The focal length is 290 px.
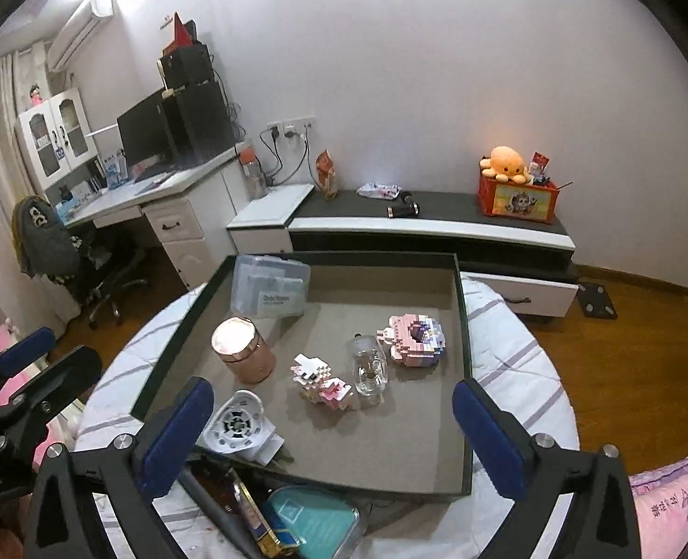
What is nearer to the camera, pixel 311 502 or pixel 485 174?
pixel 311 502

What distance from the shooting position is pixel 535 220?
986 mm

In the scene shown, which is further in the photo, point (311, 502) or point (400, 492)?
point (311, 502)

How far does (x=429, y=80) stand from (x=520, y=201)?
620 mm

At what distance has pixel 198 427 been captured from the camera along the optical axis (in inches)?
3.33

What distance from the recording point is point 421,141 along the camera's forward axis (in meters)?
1.133

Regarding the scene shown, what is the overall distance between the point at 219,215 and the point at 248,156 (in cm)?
32.7

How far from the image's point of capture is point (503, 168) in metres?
0.916

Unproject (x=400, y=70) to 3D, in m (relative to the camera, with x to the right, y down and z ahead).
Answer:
(0.242, -0.875, 0.944)

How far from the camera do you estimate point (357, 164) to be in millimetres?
1282

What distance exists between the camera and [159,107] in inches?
34.86

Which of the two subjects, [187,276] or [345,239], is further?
[187,276]

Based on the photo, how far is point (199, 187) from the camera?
102.1 cm

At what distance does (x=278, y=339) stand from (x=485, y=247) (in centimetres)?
92.0

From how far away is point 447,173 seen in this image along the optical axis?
119.8 cm

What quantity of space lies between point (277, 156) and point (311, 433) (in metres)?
1.375

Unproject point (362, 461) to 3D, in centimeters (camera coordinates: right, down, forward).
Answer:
(1.6, 14.3, 19.3)

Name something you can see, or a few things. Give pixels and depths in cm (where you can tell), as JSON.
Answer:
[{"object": "tray", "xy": [463, 335], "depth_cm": 22.3}, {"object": "glass bottle", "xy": [370, 365]}]
